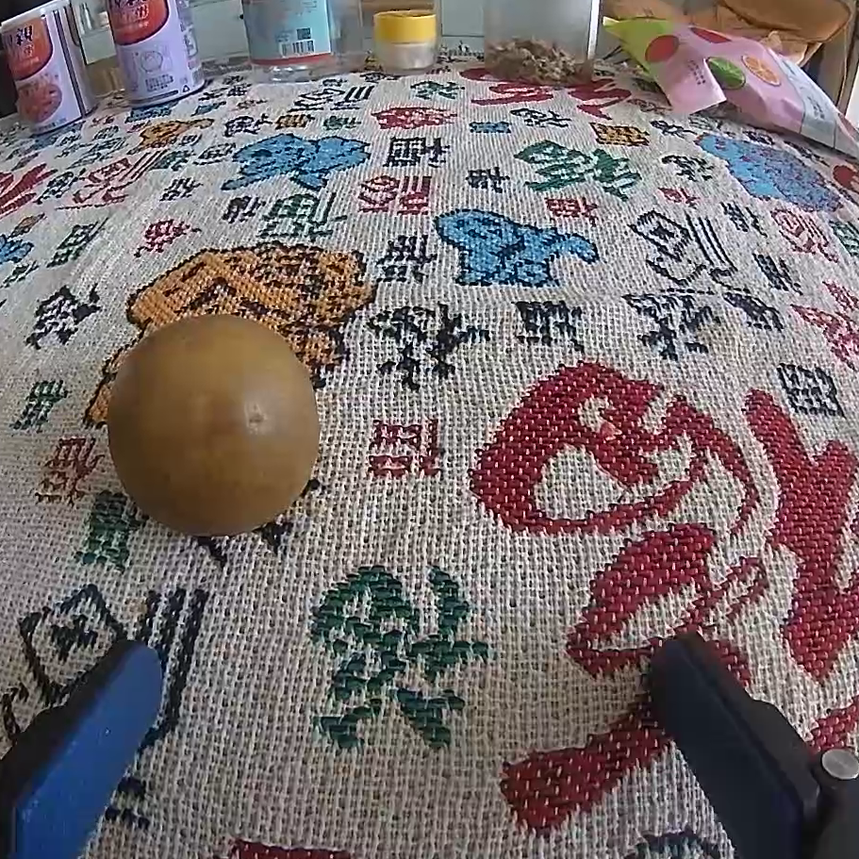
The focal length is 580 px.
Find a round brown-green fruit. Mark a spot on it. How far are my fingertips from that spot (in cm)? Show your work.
Where the fingertips would meet: at (406, 636), depth ~ 12.9 cm
Round brown-green fruit: at (213, 423), depth ~ 10.7 cm
Ahead = object depth - fingertip depth = 10.7 - 12.9 = -2.2 cm
Right of the fingertips ~ -3.7 cm
Down from the fingertips ~ -4.7 cm
Total distance = sqrt(ahead**2 + right**2 + down**2) = sqrt((-2.2)**2 + (-3.7)**2 + (-4.7)**2) = 6.4 cm
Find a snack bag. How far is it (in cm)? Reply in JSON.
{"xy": [739, 77], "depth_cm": 26.6}
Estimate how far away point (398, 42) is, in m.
0.327
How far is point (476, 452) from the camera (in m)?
0.143
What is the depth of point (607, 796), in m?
0.094
